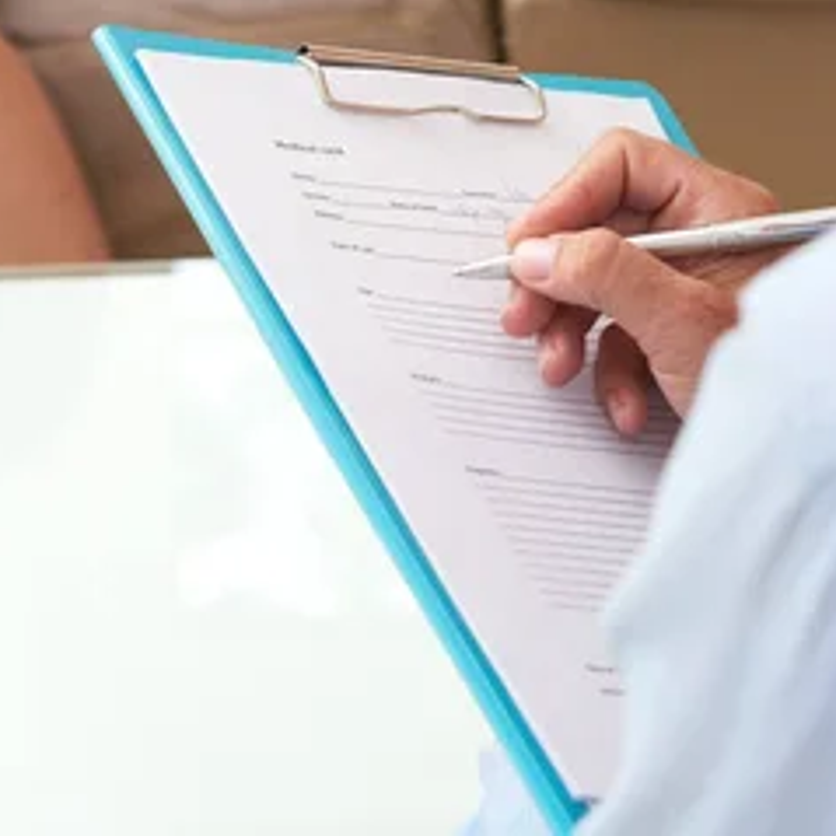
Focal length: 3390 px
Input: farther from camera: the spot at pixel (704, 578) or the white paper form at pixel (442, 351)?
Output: The white paper form at pixel (442, 351).
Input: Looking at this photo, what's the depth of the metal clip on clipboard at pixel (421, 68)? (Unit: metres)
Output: About 1.36 m.
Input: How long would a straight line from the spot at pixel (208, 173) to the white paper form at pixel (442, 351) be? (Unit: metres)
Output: About 0.11 m.
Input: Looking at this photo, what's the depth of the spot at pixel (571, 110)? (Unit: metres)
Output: About 1.38 m.
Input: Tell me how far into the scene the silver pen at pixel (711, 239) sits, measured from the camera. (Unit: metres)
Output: About 1.20 m.
